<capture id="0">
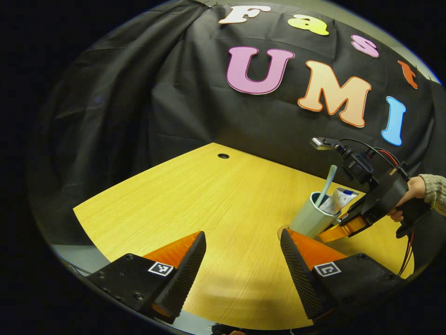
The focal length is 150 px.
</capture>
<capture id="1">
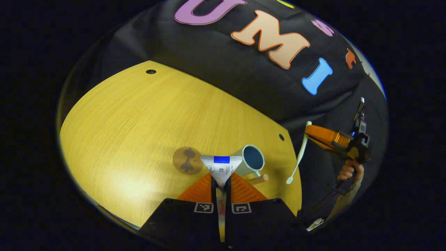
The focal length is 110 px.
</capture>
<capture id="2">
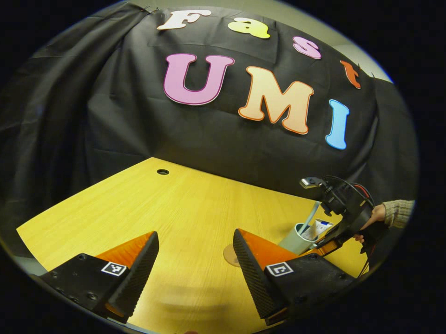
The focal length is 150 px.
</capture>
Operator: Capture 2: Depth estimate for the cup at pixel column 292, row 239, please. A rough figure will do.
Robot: 27 cm.
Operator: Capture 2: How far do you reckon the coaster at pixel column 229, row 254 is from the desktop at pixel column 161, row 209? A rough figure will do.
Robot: 22 cm.
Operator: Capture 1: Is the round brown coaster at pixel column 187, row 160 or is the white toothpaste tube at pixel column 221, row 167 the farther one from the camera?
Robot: The round brown coaster.
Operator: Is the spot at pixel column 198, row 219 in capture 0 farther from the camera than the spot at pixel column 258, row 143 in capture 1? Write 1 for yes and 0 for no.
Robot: 0
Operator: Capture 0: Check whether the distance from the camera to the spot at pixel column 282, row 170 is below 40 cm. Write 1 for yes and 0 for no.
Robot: 0
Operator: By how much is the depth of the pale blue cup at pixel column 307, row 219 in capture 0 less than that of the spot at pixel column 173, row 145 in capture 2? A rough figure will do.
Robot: 43 cm.
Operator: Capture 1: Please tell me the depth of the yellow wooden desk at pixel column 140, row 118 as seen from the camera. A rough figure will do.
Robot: 25 cm.
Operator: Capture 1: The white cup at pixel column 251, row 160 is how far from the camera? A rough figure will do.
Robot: 27 cm.
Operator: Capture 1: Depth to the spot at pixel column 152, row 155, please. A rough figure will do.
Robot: 22 cm.
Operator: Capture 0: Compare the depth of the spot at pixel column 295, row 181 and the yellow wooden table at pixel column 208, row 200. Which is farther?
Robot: The spot at pixel column 295, row 181.
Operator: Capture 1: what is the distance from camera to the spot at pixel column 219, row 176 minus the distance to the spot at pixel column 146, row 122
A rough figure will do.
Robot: -15 cm.
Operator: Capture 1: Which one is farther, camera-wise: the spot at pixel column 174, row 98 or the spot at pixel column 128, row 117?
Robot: The spot at pixel column 174, row 98.
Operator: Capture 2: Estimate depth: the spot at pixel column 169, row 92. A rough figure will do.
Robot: 56 cm.
